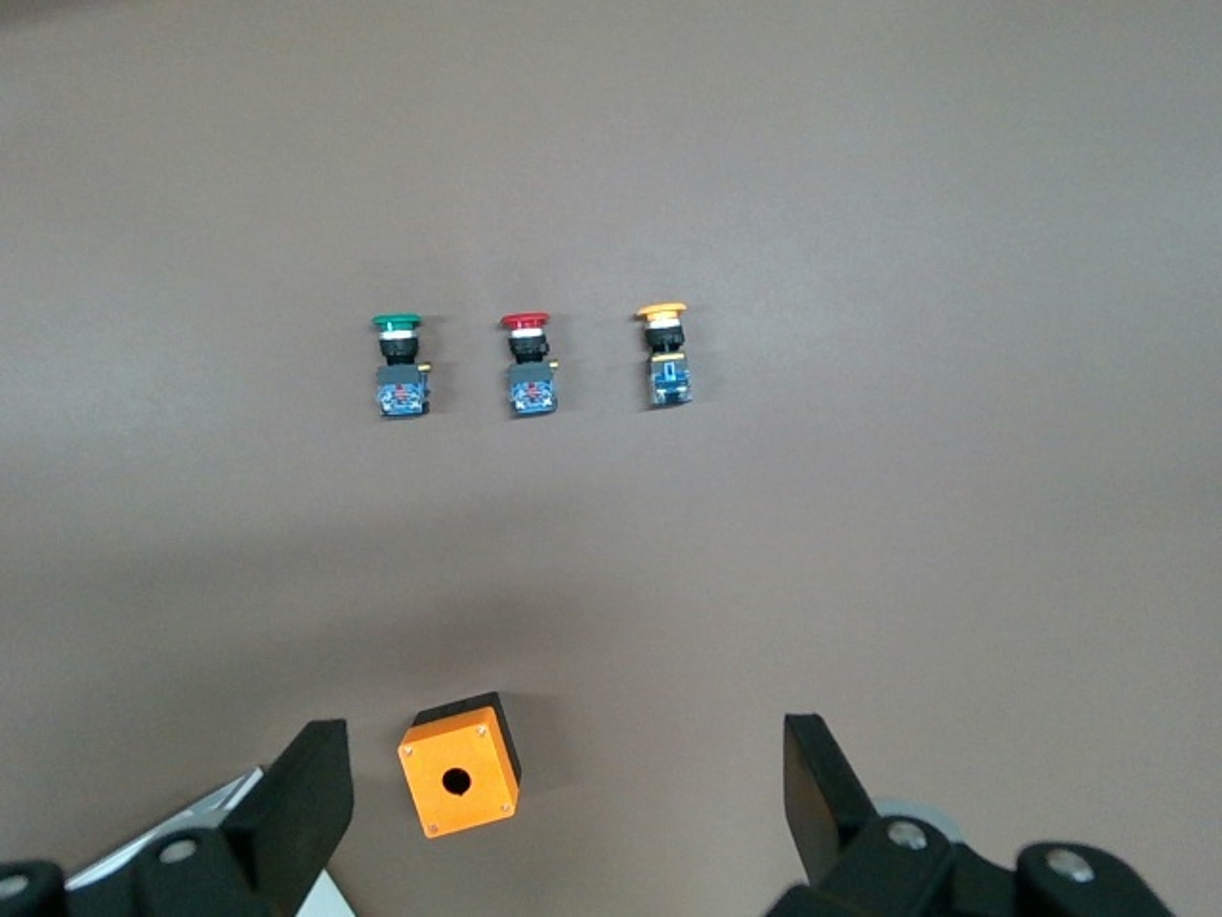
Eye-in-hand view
### Before the grasp: does the orange box fit within a 100 millimeters grip aperture? Answer yes or no.
Yes

